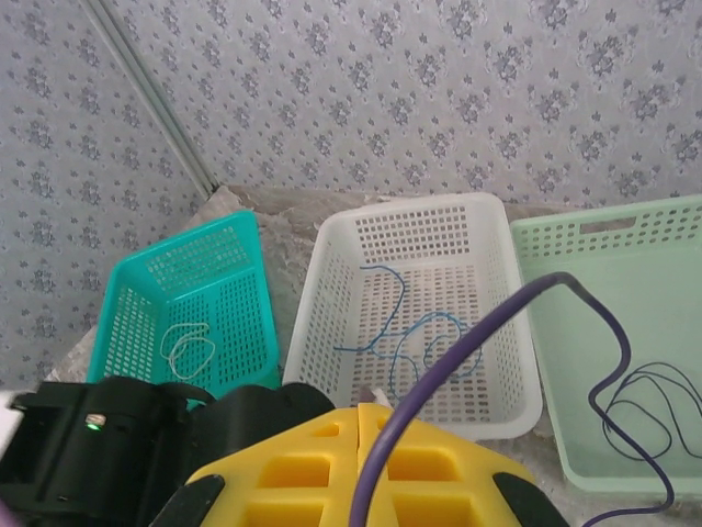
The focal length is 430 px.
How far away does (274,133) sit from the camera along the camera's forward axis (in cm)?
86.4

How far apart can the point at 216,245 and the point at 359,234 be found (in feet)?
0.868

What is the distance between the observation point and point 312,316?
1.788 ft

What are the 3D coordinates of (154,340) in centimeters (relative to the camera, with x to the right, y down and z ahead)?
(-32.9, 12.7, 70.6)

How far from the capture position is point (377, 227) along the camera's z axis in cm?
65.0

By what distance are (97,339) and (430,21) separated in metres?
0.645

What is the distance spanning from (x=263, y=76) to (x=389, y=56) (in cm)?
25.1

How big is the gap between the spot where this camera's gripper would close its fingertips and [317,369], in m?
0.448

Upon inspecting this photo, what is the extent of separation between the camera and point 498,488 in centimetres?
6.0

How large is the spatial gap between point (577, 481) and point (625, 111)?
47.3 cm

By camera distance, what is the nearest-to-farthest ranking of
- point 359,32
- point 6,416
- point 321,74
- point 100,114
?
point 6,416 → point 359,32 → point 321,74 → point 100,114

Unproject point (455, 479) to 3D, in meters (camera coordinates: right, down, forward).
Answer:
(0.016, 0.033, 0.066)

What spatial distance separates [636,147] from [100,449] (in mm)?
697

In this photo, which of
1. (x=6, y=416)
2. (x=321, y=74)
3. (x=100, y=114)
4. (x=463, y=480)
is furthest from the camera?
(x=100, y=114)

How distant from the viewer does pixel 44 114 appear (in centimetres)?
74.2

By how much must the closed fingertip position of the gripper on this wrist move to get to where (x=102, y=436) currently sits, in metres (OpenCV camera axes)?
(-0.131, 0.054, 0.127)

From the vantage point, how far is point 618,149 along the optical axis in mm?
607

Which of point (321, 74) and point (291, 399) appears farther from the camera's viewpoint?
point (321, 74)

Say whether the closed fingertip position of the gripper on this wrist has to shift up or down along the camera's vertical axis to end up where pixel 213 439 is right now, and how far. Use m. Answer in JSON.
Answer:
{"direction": "down", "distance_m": 0.053}

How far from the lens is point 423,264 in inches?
26.24

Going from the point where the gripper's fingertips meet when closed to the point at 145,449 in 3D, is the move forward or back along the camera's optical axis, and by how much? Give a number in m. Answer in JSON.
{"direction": "forward", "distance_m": 0.141}

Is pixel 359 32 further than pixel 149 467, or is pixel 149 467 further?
pixel 359 32

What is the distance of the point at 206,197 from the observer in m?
1.075

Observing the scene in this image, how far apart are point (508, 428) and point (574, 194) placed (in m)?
0.460

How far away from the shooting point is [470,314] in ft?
1.929

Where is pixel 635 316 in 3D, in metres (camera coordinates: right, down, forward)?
(0.348, 0.065, 0.522)

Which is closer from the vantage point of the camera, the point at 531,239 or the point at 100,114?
the point at 531,239
